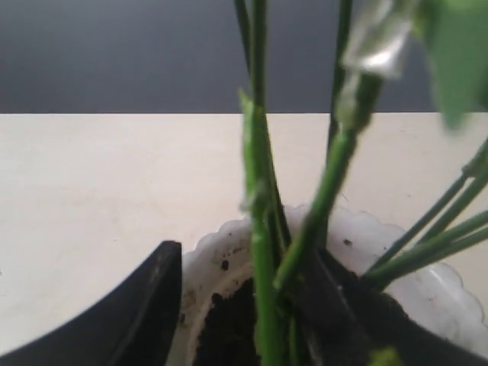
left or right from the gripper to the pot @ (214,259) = Left
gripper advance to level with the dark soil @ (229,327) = 4 centimeters
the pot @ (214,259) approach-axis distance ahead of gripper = 6 centimeters
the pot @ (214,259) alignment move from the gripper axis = Left 1 centimeter, down 4 centimeters
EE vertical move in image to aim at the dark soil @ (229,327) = Down
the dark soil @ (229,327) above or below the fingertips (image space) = Below
